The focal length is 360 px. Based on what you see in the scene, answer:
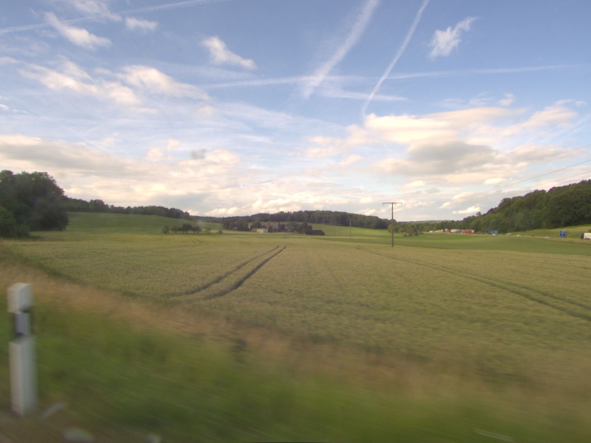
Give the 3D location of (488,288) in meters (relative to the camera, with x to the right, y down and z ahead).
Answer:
(13.75, 4.61, 26.26)

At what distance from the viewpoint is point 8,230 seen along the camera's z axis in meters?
76.7

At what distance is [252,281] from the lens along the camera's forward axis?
25.3 meters

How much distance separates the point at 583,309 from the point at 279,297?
57.3 feet

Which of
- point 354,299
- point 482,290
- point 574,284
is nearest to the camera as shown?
point 354,299

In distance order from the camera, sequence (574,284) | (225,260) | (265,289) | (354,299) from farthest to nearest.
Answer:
(225,260) > (574,284) > (265,289) > (354,299)

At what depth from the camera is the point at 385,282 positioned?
2787cm

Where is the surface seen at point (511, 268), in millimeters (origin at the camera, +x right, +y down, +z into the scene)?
(24989, 5259, 42773)

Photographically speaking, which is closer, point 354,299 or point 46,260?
point 354,299

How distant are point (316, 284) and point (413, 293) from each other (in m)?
6.56

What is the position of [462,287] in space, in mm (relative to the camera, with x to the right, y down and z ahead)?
(12070, 4630, 26524)

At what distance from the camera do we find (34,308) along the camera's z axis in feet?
21.3

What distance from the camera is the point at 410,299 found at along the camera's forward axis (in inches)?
872

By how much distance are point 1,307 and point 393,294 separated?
20725 millimetres

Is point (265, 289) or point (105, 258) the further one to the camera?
point (105, 258)

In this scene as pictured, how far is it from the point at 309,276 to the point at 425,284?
8.97 meters

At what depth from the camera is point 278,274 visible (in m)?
29.8

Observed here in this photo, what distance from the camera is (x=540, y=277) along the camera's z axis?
3402cm

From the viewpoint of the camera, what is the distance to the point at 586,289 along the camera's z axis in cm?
2761

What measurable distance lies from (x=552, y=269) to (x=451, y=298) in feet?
95.0

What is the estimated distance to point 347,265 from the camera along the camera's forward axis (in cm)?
4021

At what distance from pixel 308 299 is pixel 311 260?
24.3 meters

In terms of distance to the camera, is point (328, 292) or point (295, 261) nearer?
point (328, 292)
